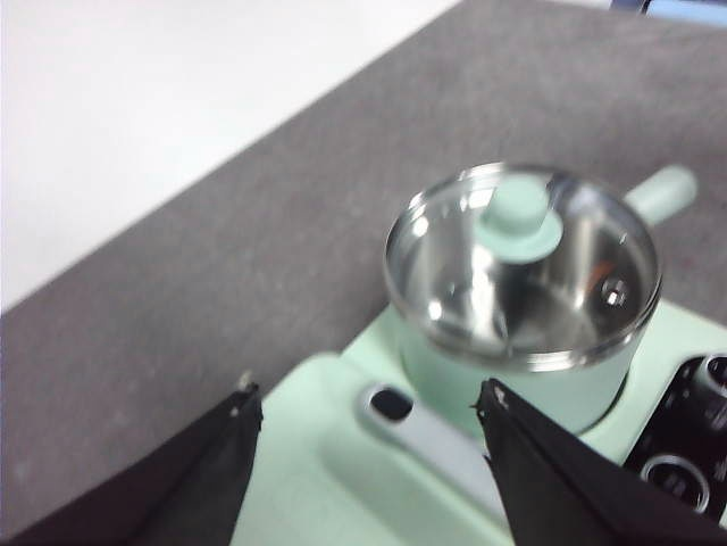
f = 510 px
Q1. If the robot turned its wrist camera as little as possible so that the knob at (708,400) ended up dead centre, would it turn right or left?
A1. right

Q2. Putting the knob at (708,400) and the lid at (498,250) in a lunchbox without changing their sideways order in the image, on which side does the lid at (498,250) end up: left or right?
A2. left

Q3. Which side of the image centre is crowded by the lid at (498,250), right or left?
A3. right

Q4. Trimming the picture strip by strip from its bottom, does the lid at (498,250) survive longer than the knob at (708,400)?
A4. yes

